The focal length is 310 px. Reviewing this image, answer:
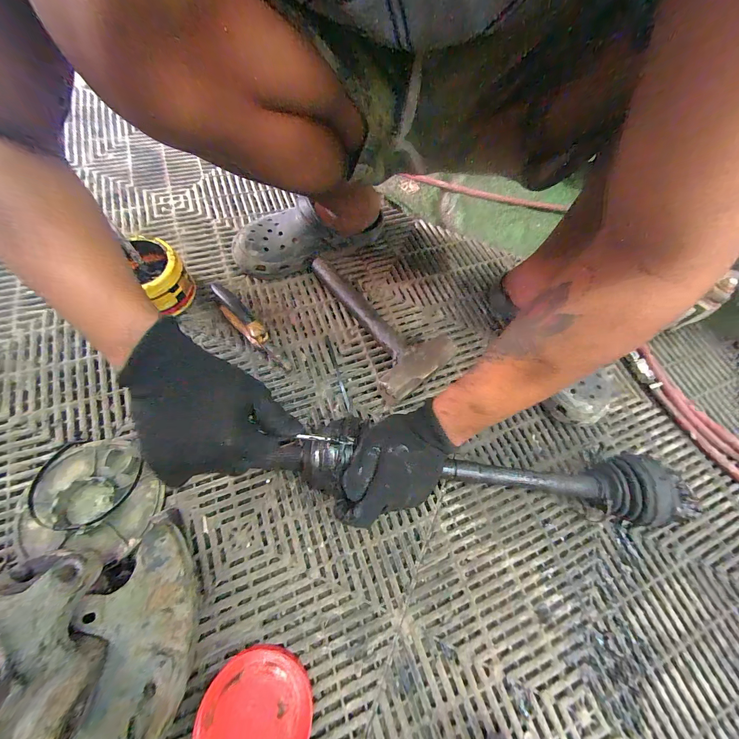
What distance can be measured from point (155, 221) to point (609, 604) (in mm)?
838

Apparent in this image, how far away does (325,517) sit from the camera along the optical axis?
1.232 ft

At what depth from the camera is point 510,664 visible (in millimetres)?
330

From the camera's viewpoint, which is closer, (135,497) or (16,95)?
(16,95)

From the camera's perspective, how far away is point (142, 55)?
6.42 inches

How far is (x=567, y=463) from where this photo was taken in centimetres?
43.2

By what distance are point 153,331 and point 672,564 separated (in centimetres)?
62.9

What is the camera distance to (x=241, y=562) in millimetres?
346

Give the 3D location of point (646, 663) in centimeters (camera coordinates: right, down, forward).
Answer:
(30.1, 32.0, 33.8)

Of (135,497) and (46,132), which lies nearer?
(46,132)

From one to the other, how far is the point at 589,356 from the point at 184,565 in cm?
36.7

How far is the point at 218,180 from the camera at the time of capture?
0.583m

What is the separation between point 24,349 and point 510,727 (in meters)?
0.709

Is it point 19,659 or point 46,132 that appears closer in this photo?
point 19,659

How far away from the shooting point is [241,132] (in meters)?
0.215

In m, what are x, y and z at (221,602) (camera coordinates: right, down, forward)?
(-0.156, 0.247, 0.330)

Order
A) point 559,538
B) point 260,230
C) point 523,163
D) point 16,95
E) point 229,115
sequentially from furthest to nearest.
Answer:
point 260,230 → point 559,538 → point 523,163 → point 16,95 → point 229,115

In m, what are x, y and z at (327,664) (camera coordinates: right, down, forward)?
(-0.043, 0.301, 0.318)

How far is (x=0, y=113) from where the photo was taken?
0.714ft

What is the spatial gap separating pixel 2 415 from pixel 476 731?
2.034 ft

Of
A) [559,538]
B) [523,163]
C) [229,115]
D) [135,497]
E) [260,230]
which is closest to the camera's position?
[229,115]

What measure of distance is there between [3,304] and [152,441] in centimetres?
39.9

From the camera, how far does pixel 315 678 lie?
0.312 meters
